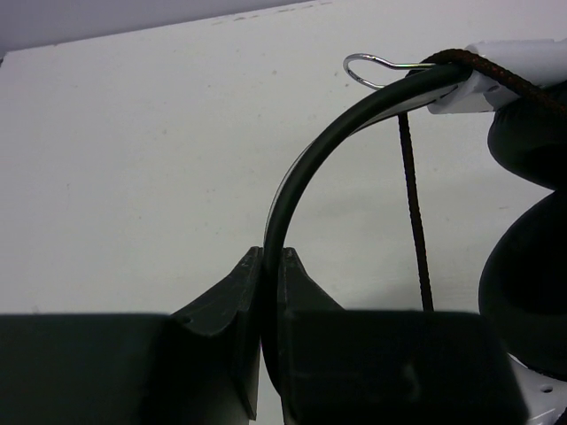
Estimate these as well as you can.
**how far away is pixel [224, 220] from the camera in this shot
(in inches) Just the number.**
15.9

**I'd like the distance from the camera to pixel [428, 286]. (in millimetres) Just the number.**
342

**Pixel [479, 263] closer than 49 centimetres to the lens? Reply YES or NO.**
YES

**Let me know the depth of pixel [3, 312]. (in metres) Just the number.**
0.377

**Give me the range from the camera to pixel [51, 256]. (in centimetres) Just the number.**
40.3

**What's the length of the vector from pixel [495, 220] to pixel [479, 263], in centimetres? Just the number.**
5.5

